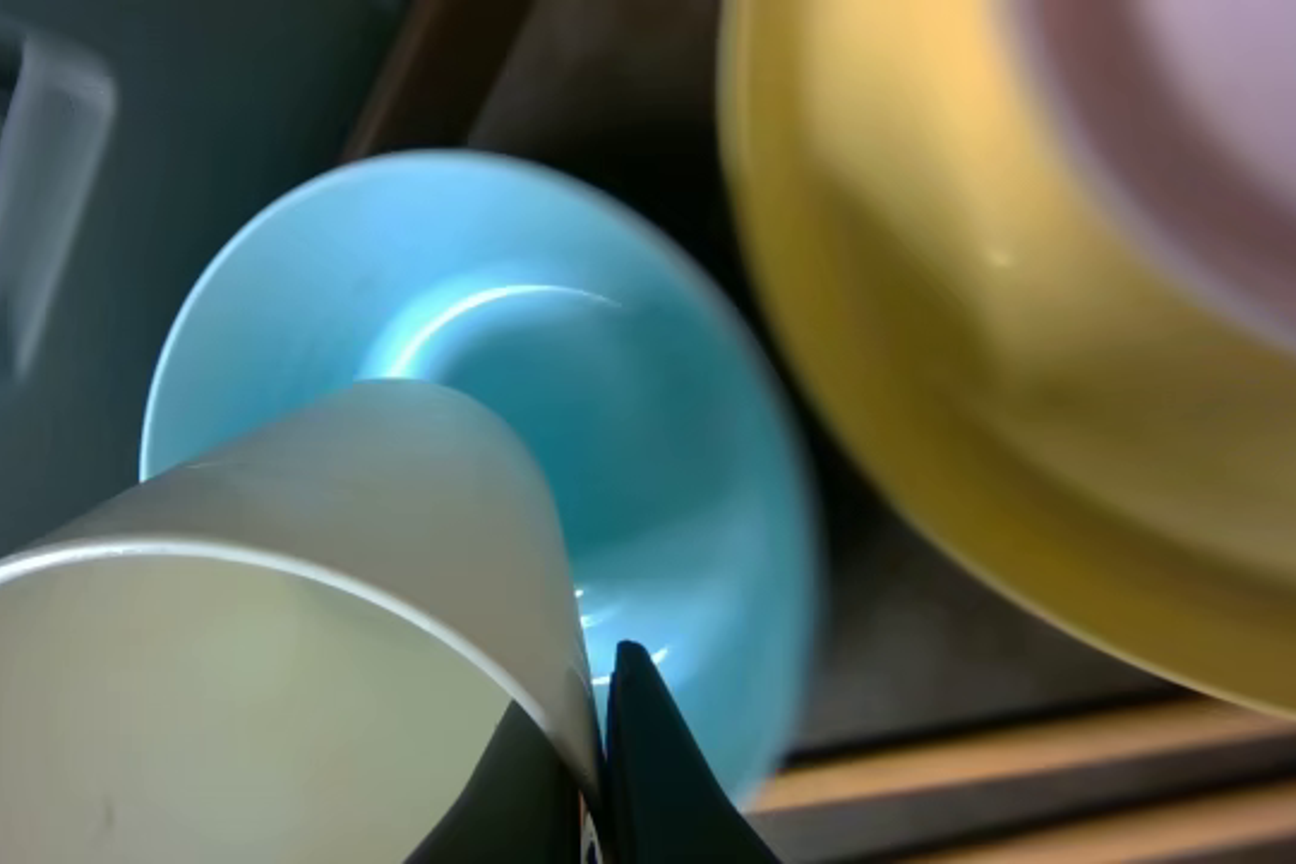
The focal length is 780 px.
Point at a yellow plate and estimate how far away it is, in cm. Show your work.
Location: (1098, 442)
Opposite edges: (894, 500), (1145, 266)
Apparent size = √((1145 - 894)² + (500 - 266)²) = 343 px
True size ≈ 5.4 cm
Distance = focal length × true size / apparent size = 780 × 5.4 / 343 = 12.3 cm
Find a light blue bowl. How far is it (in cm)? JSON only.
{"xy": [447, 267], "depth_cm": 14.7}
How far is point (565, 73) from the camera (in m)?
0.152
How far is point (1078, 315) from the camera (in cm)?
12.5
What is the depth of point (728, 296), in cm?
14.6
